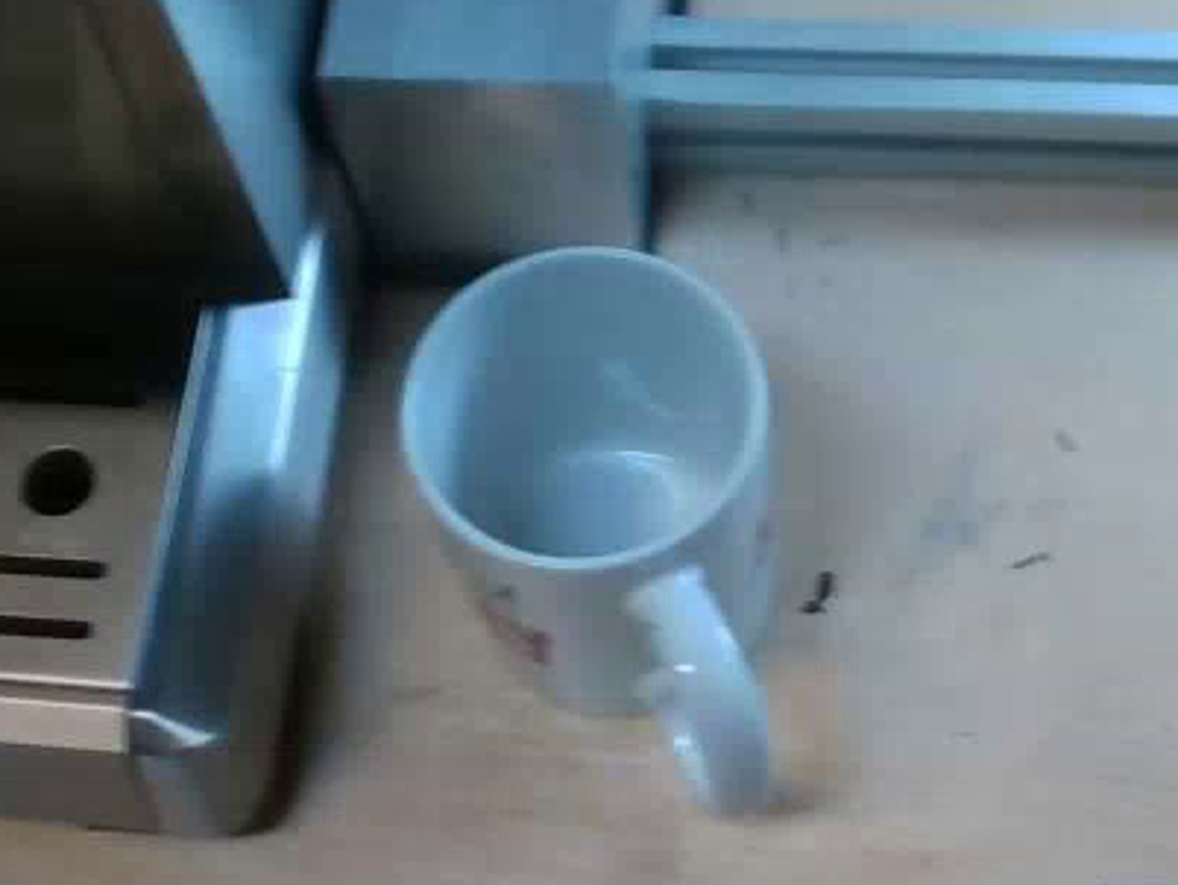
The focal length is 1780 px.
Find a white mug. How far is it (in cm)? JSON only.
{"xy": [593, 479], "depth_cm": 47.9}
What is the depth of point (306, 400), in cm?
46.4
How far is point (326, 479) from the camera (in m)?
0.50
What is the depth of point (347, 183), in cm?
49.3
